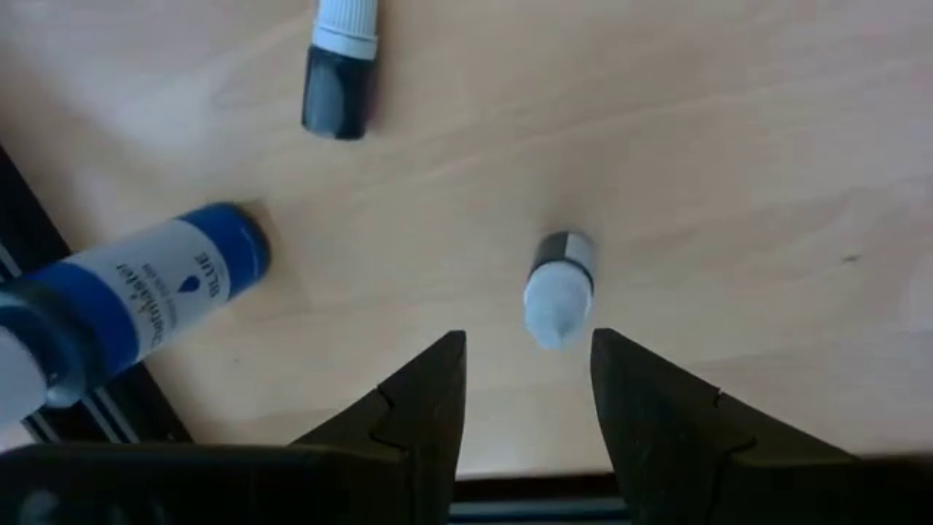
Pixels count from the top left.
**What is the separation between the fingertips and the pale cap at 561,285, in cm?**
3.0 centimeters

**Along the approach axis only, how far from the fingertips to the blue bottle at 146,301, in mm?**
21 millimeters

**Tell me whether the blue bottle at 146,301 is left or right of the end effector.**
Left

